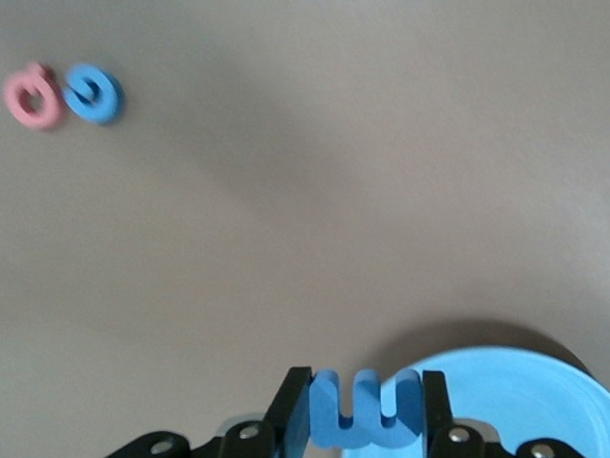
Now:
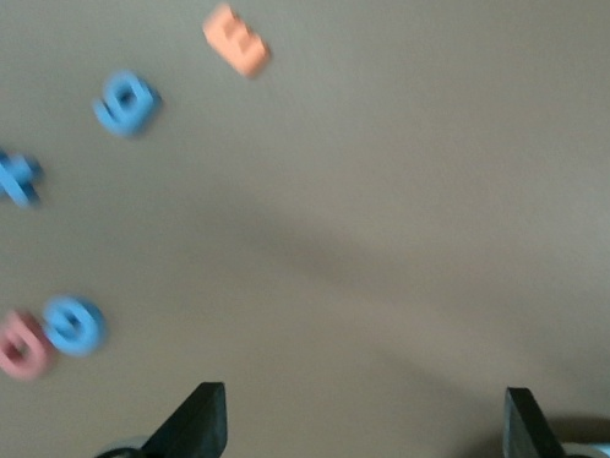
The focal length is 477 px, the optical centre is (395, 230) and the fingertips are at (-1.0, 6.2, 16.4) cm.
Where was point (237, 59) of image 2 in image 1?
out of view
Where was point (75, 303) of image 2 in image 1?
[100, 74]
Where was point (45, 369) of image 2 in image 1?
[54, 124]
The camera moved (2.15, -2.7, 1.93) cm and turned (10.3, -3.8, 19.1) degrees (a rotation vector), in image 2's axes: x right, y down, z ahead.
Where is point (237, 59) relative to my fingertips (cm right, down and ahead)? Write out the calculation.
Match in image 1: out of view, so can't triangulate
Depth ≈ 25.6 cm
Right of the camera ≈ -8.6 cm
Down from the camera ≈ -9.3 cm
Offset = (right, down, depth) - fingertips = (-8.6, -9.3, 25.6) - (-1.0, 6.2, 16.4) = (-7.6, -15.5, 9.2) cm
Between the fingers? no
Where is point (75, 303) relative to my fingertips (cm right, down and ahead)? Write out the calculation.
Match in image 1: (100, 74)
Lens distortion: small
Corrected for the turn = (100, 74) rotated by (-10.3, 3.8, -19.1) degrees = (129, 259)
Parallax in x = 129 - 75 = 54 px
Pixels from centre = 129 - 395 = -266 px
Depth = (focal length × move right - pixels from centre × move ahead) / parallax = (477 × 2.15 - (-266) × 1.93) / 54 = (1025.55 - (-513.38)) / 54 = 1538.93 / 54 = 28.5 cm
Right of the camera ≈ -19.4 cm
Down from the camera ≈ 4.4 cm
Offset = (right, down, depth) - fingertips = (-19.4, 4.4, 28.5) - (-1.0, 6.2, 16.4) = (-18.4, -1.8, 12.1) cm
Between the fingers? no
